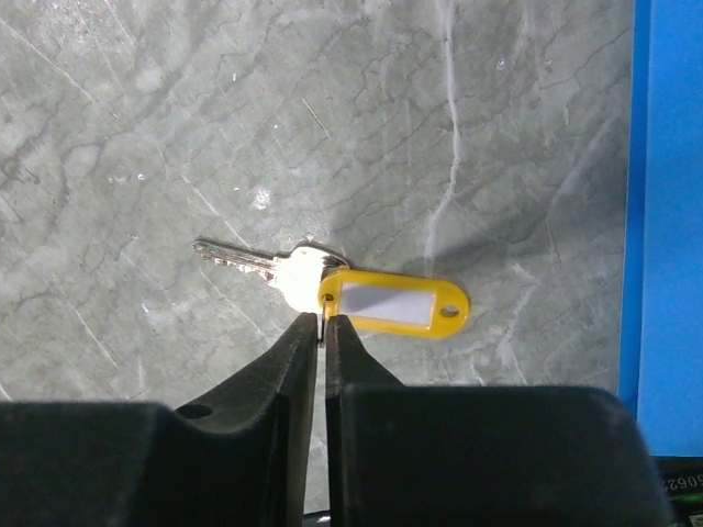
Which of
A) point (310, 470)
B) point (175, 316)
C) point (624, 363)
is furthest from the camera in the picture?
point (175, 316)

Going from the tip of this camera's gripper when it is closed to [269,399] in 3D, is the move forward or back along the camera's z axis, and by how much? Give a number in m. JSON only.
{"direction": "back", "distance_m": 0.071}

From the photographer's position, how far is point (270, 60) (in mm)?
122

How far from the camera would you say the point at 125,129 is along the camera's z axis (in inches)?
5.52

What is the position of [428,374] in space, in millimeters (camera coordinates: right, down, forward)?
(28, 40, 173)

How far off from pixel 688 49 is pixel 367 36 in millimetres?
67

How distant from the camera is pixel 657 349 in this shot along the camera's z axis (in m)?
0.128

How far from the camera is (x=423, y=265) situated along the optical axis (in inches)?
5.83

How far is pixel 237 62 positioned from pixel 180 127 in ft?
0.089

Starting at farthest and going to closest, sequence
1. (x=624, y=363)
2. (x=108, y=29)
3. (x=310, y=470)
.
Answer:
(x=624, y=363) → (x=108, y=29) → (x=310, y=470)

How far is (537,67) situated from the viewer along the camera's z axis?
4.43 inches

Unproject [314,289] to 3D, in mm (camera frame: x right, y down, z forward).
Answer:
(-12, 9, 159)

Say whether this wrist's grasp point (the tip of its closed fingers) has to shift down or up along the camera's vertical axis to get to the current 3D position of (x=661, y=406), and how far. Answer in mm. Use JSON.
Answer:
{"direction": "down", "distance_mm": 23}

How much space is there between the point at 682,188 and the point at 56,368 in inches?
9.52

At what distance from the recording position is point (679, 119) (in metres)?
0.101

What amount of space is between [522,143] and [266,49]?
0.070 meters

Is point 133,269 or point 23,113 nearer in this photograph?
point 23,113

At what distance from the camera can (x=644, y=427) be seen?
14.2cm

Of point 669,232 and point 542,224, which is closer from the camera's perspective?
point 669,232

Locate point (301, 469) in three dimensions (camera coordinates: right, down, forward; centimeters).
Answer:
(-1.0, 4.3, 9.9)

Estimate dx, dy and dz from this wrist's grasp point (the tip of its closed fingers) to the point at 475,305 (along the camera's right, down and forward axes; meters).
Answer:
(0.048, -0.005, 0.004)

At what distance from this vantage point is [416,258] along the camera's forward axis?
0.147m

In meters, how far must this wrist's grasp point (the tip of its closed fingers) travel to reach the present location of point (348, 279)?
0.016

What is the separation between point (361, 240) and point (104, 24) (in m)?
0.092

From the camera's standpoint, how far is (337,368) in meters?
0.096

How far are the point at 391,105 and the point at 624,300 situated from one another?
0.290 feet

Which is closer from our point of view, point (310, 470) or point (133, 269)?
point (310, 470)
